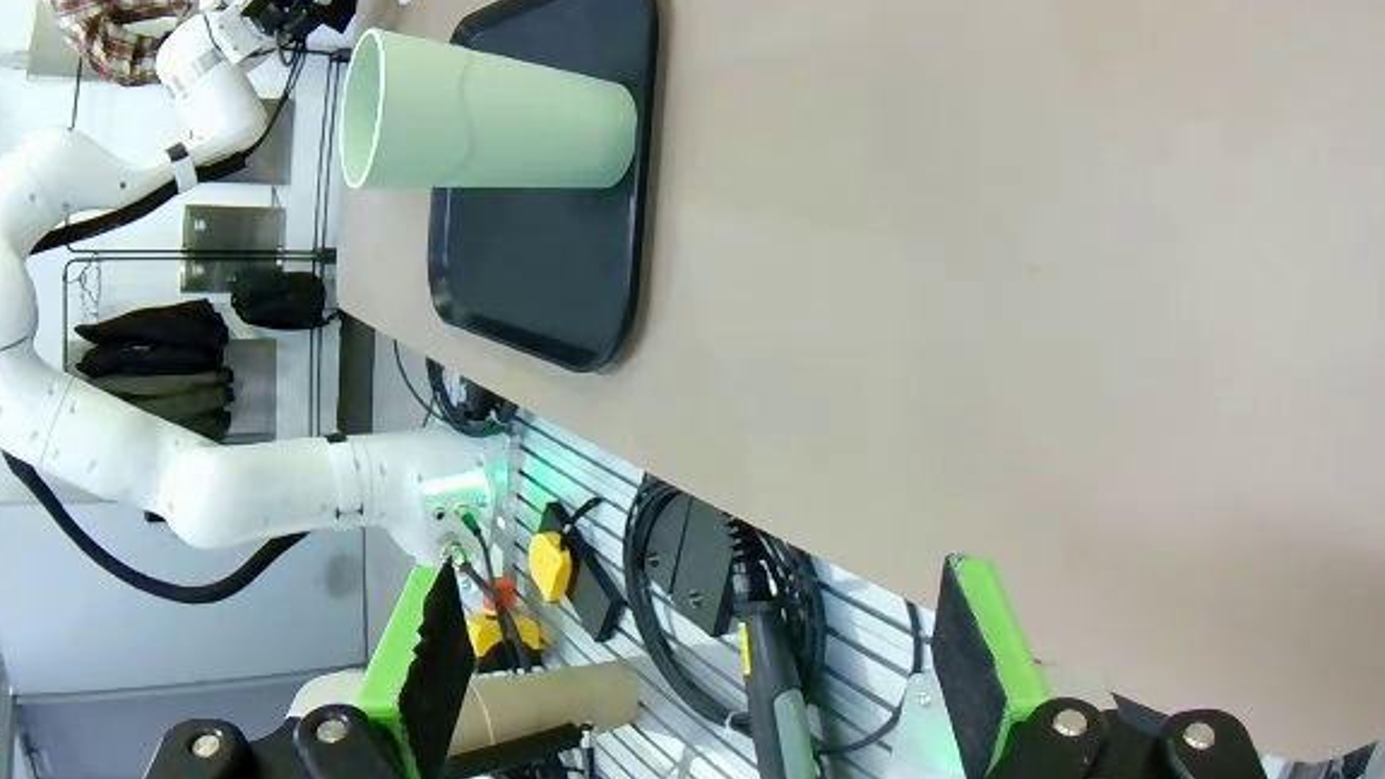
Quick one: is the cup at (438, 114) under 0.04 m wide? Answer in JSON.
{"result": false}
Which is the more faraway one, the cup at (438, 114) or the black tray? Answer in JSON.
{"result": "black tray"}
